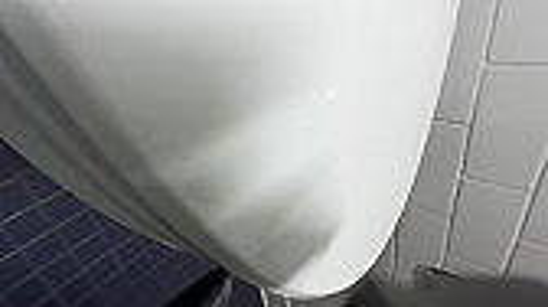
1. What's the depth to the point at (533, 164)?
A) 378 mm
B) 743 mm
A) 378 mm
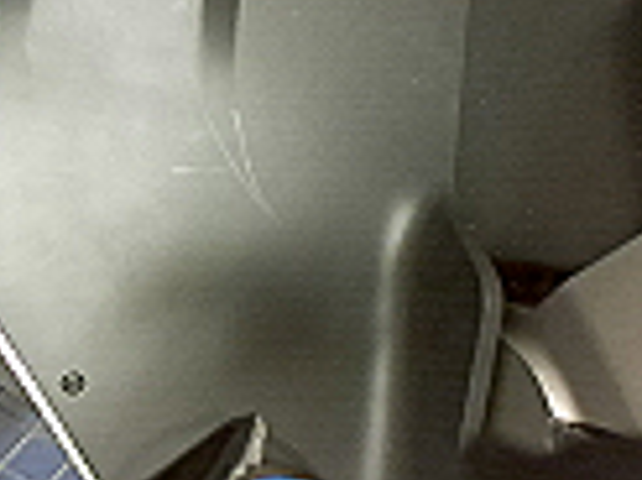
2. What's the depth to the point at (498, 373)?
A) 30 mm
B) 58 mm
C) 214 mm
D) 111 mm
C) 214 mm
